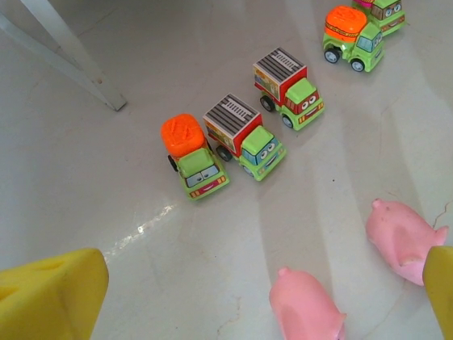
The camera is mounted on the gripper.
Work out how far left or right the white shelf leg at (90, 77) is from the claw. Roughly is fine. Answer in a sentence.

To be in line with the white shelf leg at (90, 77), the fingertips should slide 12 cm to the left.

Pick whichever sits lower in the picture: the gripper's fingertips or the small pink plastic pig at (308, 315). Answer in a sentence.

The small pink plastic pig at (308, 315) is lower in the picture.

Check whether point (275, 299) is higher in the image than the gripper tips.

No.

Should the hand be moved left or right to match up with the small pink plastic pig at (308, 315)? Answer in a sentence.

In this image, the small pink plastic pig at (308, 315) sits on the gripper's right.

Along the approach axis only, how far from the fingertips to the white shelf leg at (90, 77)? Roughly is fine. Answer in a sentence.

Moving straight along its axis, the tool tip reaches the level of the white shelf leg at (90, 77) after 16 cm.

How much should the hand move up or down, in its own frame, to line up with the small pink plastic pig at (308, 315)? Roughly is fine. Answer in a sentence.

The TCP, moving up or down in the tool frame to center on the small pink plastic pig at (308, 315), needs to go 7 cm down.

